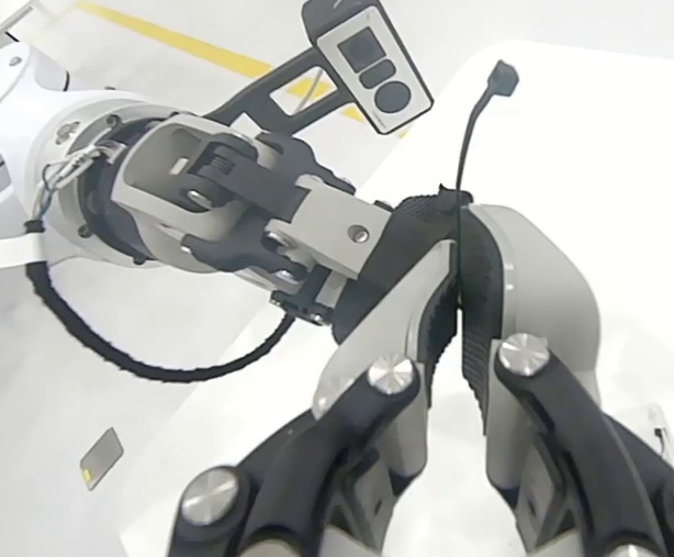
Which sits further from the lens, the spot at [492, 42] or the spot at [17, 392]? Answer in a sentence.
Between the spot at [492, 42] and the spot at [17, 392], the one that lies farther from the camera is the spot at [17, 392].
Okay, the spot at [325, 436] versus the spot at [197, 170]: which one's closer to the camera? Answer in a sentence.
Comparing how far the spot at [325, 436] and the spot at [197, 170] are from the camera, the nearer is the spot at [325, 436].
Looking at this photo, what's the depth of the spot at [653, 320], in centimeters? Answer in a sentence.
Measured from the camera, the spot at [653, 320] is 29.3cm away.
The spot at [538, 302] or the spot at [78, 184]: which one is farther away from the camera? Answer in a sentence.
Between the spot at [78, 184] and the spot at [538, 302], the one that lies farther from the camera is the spot at [78, 184].
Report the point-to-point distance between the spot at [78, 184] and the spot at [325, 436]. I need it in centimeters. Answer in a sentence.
From the spot at [78, 184] to the spot at [325, 436] it is 16.2cm.
